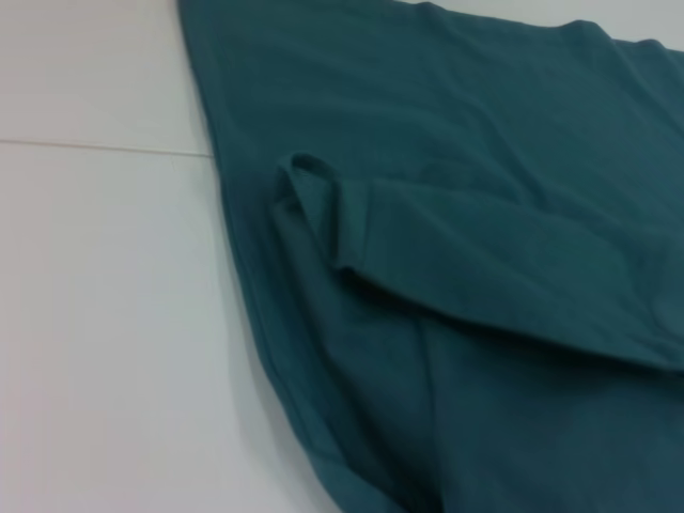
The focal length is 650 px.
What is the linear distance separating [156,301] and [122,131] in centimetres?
10.0

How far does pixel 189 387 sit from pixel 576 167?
0.277m

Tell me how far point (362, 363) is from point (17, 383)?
116 millimetres

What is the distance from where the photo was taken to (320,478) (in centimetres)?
21.1

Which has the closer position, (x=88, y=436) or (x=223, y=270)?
(x=88, y=436)

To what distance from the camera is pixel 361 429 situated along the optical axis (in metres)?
0.229

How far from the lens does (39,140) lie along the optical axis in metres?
0.282

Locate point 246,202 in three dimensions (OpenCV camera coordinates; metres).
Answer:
(-0.040, -0.026, 0.290)

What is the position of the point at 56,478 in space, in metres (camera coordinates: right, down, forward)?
(-0.081, 0.064, 0.192)

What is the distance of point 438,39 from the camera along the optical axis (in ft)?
1.499

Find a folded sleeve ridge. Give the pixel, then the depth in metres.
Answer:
(353,236), 0.283 metres

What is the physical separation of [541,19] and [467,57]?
13.2 cm

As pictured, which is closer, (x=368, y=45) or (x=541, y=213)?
(x=541, y=213)

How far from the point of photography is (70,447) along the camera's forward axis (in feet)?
0.653

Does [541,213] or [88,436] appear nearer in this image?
[88,436]

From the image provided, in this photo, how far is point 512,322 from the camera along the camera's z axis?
11.03 inches

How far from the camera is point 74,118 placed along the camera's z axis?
0.298m

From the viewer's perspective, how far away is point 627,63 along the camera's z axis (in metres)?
0.521
